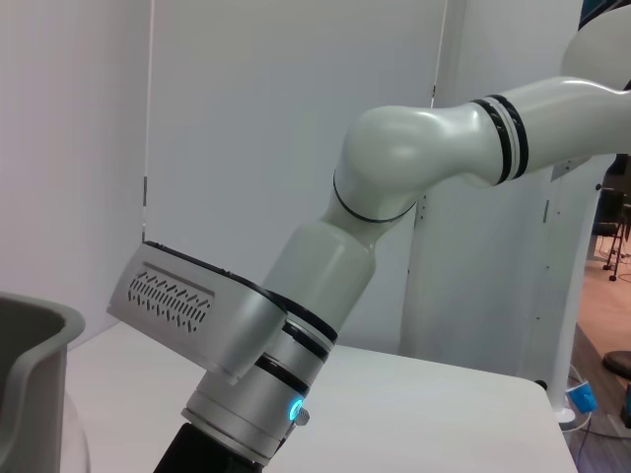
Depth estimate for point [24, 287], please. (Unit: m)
It's about 0.643 meters away.
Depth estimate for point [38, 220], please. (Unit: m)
It's about 0.649 meters away.
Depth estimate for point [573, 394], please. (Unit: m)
It's about 1.562 meters away.
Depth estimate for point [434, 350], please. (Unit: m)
It's about 0.868 meters away.
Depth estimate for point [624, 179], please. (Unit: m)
It's about 3.197 meters away.
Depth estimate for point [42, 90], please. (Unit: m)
It's about 0.626 meters away.
